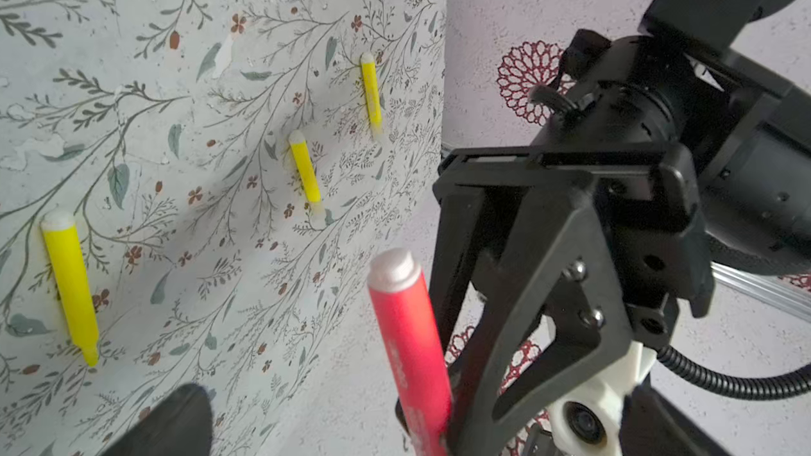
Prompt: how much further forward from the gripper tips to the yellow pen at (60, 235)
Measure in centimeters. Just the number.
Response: 14.8

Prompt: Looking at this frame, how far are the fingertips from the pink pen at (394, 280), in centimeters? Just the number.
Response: 2.8

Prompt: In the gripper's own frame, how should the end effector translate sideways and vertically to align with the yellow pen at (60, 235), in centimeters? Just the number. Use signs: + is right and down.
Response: (-20.7, 6.1)

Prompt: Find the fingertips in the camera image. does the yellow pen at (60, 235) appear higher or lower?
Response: higher

